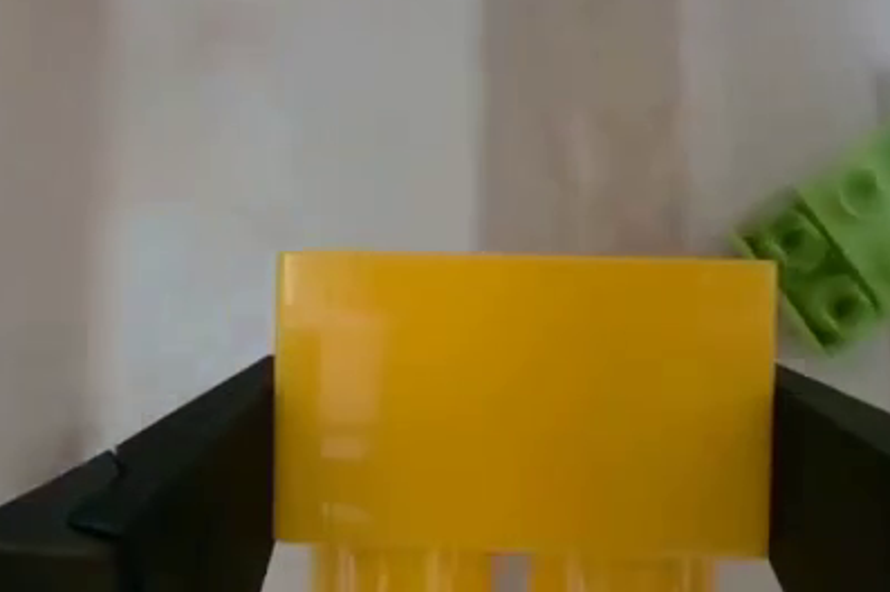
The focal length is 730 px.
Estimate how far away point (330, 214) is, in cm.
16.7
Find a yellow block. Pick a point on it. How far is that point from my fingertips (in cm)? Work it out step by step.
Where the fingertips would meet: pixel (518, 394), depth ≈ 11.0 cm
Yellow block: pixel (527, 395), depth ≈ 9.1 cm
Ahead = object depth − fingertip depth = 9.1 − 11.0 = -1.9 cm
Right of the fingertips ≈ 0.0 cm
Down from the fingertips ≈ -0.3 cm
Total distance = √(ahead² + right² + down²) = √((-1.9)² + 0.0² + (-0.3)²) = 1.9 cm
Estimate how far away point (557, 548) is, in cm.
9.1
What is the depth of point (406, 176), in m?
0.17
